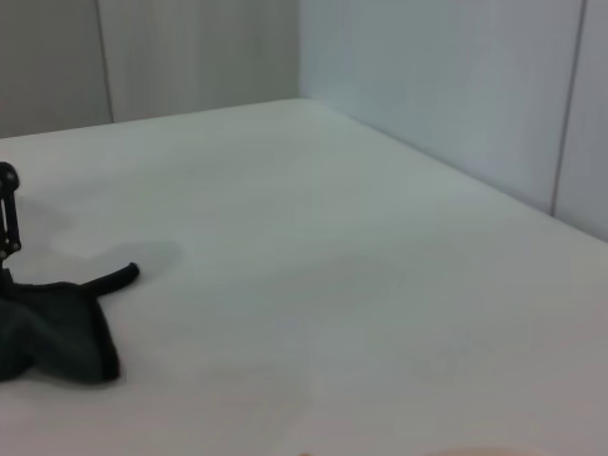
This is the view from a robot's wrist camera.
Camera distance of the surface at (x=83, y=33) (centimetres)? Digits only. 195
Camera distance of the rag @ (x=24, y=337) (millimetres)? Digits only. 396
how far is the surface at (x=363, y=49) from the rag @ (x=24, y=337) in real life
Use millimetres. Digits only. 489
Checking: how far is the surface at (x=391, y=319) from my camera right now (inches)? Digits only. 18
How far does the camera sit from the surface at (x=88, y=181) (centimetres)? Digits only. 65
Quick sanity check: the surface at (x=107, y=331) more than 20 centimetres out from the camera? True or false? true
